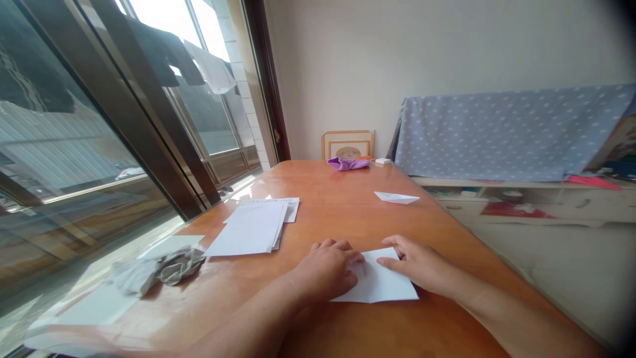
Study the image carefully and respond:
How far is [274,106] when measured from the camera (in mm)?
1217

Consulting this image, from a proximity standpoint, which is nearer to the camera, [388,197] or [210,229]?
[210,229]

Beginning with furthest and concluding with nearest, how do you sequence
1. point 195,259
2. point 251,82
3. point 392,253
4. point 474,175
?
point 474,175 > point 251,82 > point 195,259 > point 392,253

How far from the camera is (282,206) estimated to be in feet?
1.741

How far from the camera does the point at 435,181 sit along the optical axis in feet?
4.482

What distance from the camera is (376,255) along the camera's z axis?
0.320 m

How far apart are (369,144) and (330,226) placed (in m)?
1.317

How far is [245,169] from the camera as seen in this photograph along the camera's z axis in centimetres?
345.3

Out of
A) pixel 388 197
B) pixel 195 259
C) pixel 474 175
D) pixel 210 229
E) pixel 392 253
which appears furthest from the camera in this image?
pixel 474 175

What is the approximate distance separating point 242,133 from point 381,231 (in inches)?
136.57

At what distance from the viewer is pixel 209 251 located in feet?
1.198

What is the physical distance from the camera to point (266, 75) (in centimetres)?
110.6

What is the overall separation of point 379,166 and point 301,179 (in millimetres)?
532

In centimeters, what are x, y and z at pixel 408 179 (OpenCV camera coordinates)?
(42.8, -2.4, 76.5)

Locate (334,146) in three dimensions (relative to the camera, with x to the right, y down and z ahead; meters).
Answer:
(0.145, -0.473, 1.531)

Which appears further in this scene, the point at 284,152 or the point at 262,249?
the point at 284,152

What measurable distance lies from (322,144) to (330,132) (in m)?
0.165

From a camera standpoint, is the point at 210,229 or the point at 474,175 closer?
the point at 210,229

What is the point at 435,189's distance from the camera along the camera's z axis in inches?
57.56

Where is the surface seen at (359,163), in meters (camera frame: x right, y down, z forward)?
(0.242, -0.162, 0.949)

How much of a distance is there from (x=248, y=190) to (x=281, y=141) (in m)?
1.863

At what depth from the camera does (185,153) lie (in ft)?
1.946

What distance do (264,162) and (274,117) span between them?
1.702 ft
